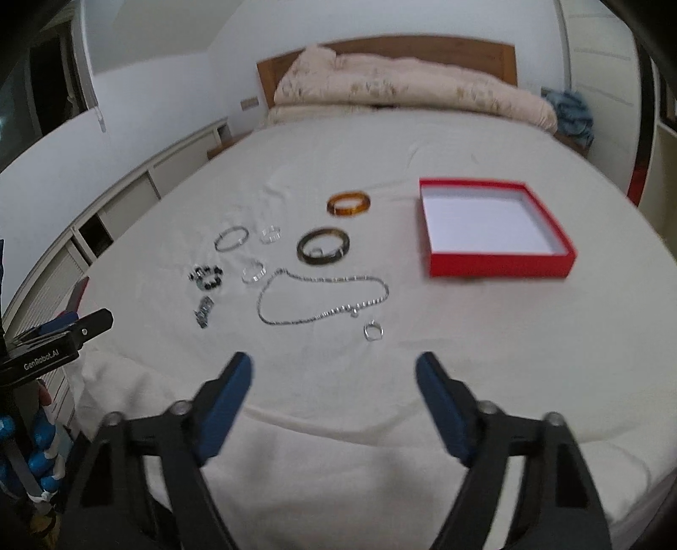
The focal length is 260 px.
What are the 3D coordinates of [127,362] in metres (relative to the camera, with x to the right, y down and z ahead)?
(-0.296, 0.111, 0.272)

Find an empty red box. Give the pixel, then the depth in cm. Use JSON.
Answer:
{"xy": [495, 229], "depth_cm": 32.8}

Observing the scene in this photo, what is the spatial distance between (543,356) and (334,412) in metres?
0.210

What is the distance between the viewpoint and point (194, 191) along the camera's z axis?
73.6cm

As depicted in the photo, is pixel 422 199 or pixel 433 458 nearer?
pixel 433 458

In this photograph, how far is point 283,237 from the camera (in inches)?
15.93

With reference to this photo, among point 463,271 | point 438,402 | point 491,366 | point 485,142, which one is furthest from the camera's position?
point 485,142

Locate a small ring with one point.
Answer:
(373, 330)

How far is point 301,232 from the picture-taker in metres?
0.404

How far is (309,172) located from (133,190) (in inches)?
52.26

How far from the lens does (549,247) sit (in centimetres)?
27.6

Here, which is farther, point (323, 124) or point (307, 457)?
point (323, 124)

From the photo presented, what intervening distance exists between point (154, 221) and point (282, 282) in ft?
1.987

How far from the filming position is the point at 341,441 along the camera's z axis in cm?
18.2

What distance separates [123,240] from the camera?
2.048 ft

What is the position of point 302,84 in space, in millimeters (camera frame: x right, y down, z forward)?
(-191, -1196, 1205)

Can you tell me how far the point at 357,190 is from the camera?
478 mm

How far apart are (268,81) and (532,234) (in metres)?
2.024

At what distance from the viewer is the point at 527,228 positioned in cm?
31.3
